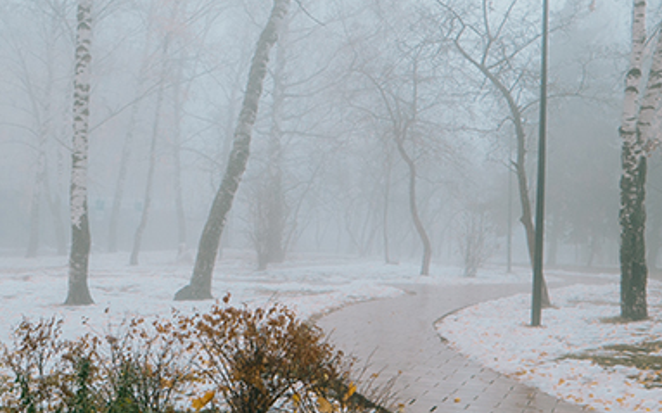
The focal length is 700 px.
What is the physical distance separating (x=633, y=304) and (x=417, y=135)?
44.5ft

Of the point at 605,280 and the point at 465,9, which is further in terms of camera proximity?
the point at 605,280

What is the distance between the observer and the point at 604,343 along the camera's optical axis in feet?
33.8

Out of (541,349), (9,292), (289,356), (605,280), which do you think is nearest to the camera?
(289,356)

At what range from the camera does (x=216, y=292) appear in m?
15.6

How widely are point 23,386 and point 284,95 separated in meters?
22.2

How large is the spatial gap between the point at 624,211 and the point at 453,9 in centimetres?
810

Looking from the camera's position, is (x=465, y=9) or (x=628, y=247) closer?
(x=628, y=247)

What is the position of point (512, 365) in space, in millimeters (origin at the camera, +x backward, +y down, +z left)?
(-8759, 1983, -2260)

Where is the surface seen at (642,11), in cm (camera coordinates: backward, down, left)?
(-1183, -325, -518)

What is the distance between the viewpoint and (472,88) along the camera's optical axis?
2454 cm

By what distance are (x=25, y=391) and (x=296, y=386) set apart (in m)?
2.58

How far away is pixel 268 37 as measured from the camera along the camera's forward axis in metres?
13.4

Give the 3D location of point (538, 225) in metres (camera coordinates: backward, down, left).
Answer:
(-11.71, 0.32, -3.44)

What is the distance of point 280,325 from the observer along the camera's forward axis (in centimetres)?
517

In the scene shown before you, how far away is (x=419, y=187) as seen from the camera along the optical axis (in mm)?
42095

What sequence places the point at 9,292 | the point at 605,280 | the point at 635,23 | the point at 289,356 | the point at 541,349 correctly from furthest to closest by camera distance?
the point at 605,280 → the point at 9,292 → the point at 635,23 → the point at 541,349 → the point at 289,356

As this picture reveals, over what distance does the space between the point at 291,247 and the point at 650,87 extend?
22.9 metres

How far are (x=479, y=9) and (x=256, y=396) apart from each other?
16.6 meters

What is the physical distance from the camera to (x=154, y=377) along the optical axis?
502cm

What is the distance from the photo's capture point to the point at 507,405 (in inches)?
264

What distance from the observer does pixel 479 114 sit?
3623cm

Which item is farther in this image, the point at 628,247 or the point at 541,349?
the point at 628,247
